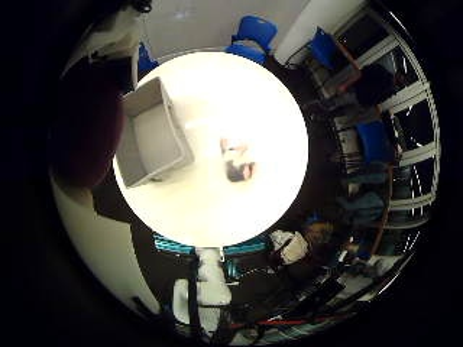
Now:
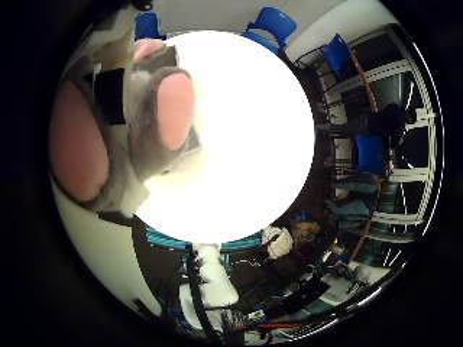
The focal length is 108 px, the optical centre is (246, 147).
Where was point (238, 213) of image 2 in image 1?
[234, 216]
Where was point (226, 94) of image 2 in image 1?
[212, 108]
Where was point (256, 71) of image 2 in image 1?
[238, 82]
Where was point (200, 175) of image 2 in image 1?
[195, 182]
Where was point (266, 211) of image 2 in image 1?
[264, 213]
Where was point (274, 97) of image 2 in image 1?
[258, 103]
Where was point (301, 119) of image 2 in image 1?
[290, 119]
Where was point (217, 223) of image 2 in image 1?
[215, 226]
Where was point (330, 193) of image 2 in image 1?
[341, 189]
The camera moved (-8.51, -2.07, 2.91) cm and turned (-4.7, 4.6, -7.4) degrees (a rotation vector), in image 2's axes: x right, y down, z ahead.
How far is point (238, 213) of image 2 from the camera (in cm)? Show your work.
Same point in image 1: (234, 216)
Lens distortion: too large to triangulate
Depth ≈ 39.7 cm
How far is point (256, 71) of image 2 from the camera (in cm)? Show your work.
Same point in image 1: (238, 82)
Lens distortion: too large to triangulate
Depth ≈ 47.0 cm
